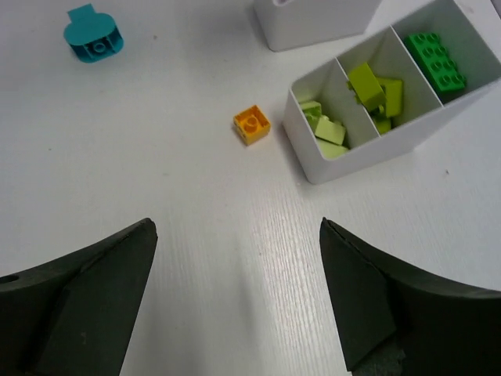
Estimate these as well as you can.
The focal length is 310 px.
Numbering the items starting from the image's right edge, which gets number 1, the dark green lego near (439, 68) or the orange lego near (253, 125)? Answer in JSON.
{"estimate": "the dark green lego"}
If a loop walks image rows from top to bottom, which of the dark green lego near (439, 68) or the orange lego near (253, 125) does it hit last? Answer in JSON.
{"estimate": "the orange lego"}
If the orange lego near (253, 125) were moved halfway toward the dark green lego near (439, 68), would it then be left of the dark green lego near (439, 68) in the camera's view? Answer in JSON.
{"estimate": "yes"}
